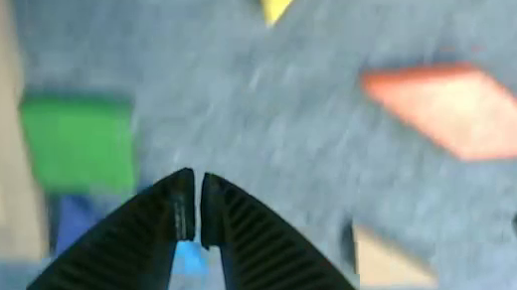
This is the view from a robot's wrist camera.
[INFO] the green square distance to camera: 153 mm
